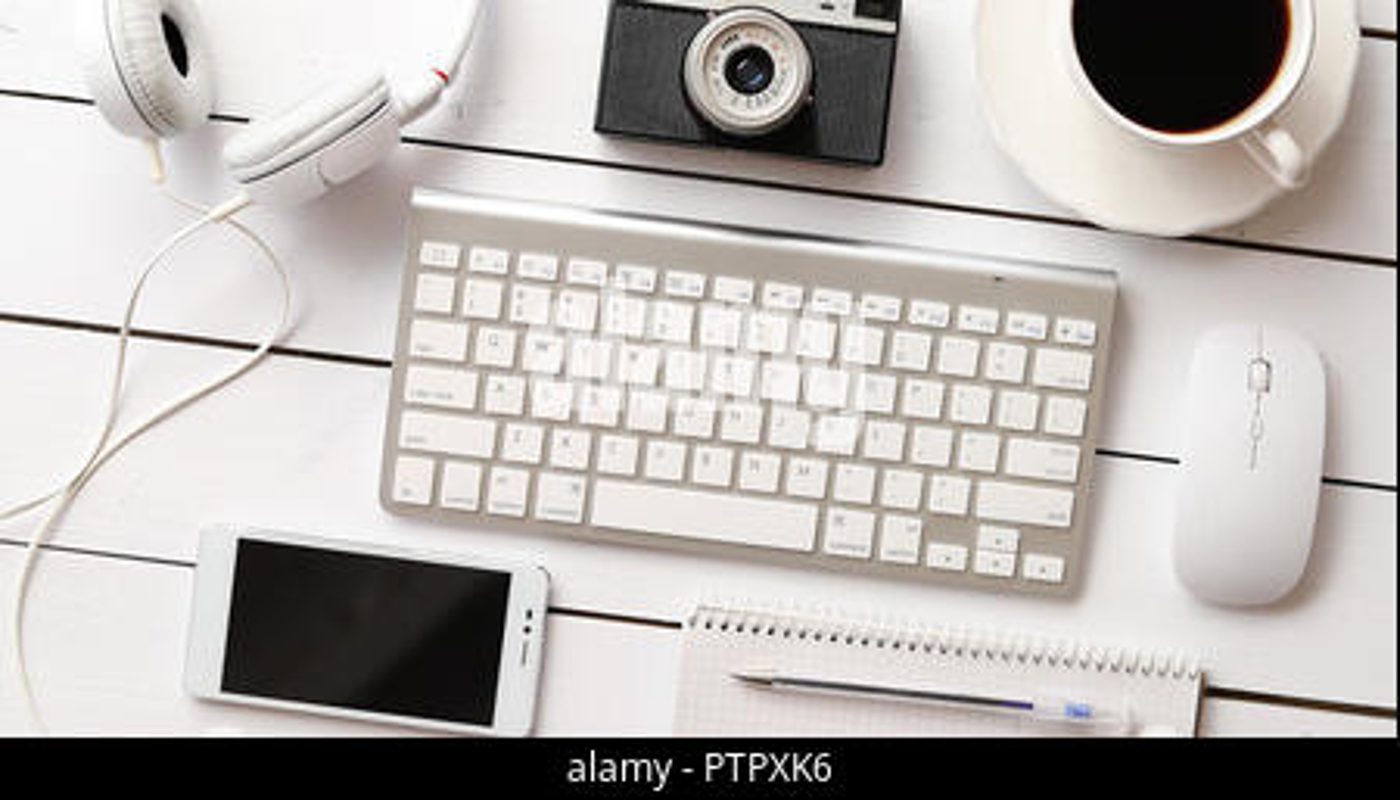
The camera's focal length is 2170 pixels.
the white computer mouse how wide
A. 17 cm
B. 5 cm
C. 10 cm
B. 5 cm
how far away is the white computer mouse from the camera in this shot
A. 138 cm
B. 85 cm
B. 85 cm
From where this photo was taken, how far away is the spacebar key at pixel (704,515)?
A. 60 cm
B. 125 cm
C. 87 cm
C. 87 cm
